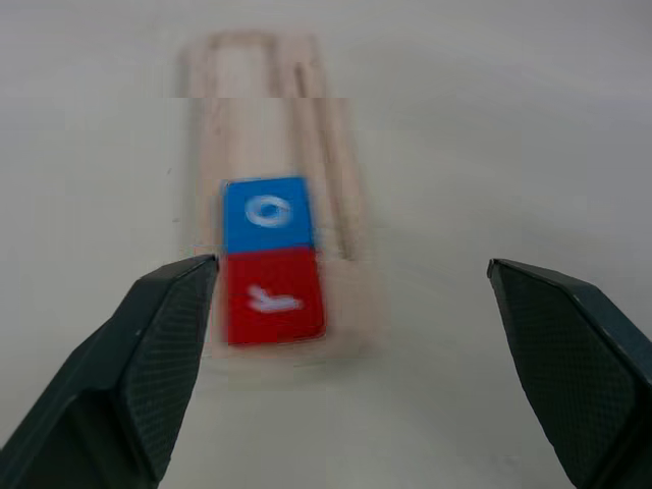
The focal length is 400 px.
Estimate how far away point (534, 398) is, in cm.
8.3
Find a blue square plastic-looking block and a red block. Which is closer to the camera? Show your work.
Blue square plastic-looking block: at (266, 211), depth ≈ 15.3 cm
Red block: at (275, 306), depth ≈ 13.2 cm
Compare the depths: 13.2 < 15.3
Closer to the camera: red block
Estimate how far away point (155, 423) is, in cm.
6.5
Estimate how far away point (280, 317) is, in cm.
13.0
